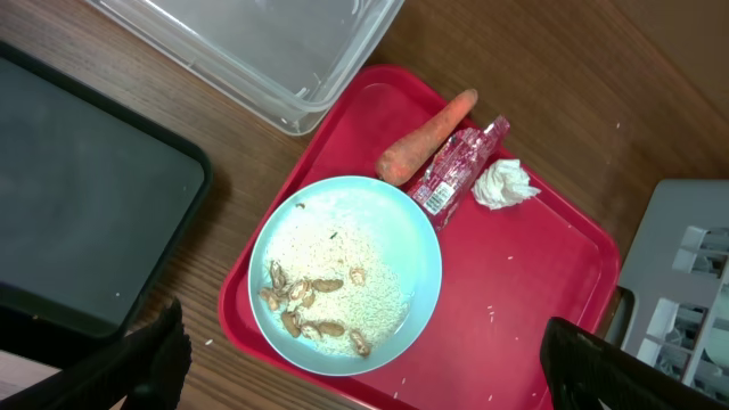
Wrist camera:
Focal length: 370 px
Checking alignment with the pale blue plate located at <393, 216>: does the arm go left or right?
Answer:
The pale blue plate located at <393, 216> is positioned to the gripper's right.
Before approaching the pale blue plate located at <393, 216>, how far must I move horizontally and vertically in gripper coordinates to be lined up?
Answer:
To line the gripper up with the pale blue plate located at <393, 216> in its own frame, it should move 1.1 in right and 3.8 in down.
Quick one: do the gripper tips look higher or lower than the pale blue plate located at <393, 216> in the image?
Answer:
The gripper tips are lower in the image.
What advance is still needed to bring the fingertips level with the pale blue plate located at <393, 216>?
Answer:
To be level with the pale blue plate located at <393, 216>, the gripper must still advance 9.9 in.
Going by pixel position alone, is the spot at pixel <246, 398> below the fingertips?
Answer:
Yes.
